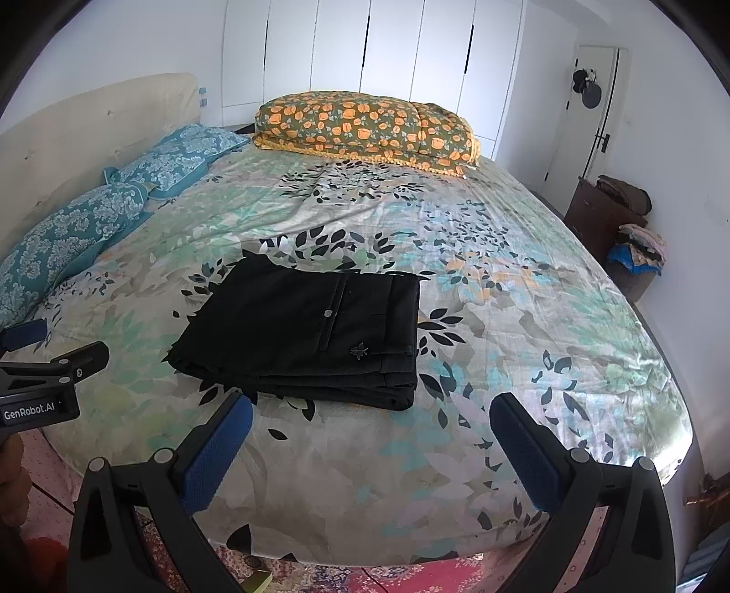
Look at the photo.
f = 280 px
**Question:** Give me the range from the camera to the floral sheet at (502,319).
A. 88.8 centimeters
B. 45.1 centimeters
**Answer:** B

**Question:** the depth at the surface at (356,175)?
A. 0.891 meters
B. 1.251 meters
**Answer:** A

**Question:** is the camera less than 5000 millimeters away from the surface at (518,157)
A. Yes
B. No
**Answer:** A

